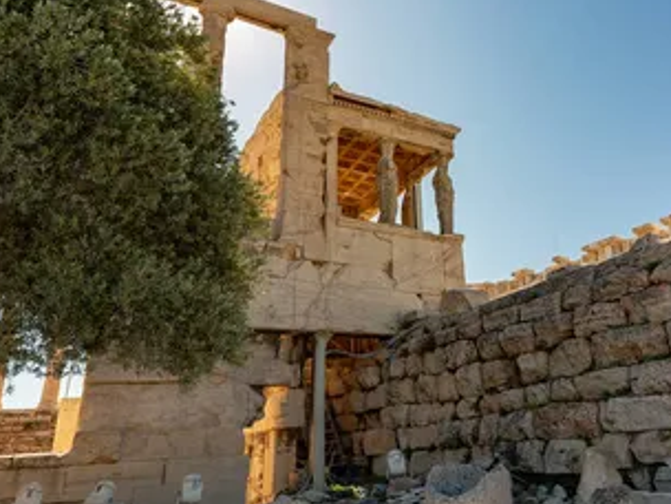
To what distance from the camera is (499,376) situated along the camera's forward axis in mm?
9030

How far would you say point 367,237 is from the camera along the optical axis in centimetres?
1355

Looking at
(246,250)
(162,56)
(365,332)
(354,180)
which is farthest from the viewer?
(354,180)

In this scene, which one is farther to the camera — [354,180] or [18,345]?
[354,180]

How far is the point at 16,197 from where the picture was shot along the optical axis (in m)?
6.72

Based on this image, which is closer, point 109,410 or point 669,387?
point 669,387

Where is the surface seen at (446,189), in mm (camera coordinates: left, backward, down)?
(-2796, -15253, -1572)

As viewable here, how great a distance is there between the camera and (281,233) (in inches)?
508

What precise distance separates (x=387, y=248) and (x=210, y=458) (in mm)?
5318

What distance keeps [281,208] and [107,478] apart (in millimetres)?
5557

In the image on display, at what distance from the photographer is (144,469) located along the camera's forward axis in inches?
423

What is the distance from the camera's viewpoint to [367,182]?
19350 mm

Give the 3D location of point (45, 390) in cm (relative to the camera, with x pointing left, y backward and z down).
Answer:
(782, -1938, 373)

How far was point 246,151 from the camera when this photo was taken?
17834 mm

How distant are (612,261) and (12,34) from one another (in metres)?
7.12

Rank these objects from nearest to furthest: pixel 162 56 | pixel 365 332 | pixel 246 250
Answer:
pixel 162 56, pixel 246 250, pixel 365 332

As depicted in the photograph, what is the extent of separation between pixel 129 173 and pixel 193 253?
1.60 metres

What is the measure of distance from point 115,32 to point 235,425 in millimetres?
6665

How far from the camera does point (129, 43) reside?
312 inches

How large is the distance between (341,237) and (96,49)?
7.15 m

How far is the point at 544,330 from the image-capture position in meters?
8.16

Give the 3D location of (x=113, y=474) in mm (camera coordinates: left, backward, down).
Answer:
(3267, -10587, 3337)

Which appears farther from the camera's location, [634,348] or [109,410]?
[109,410]
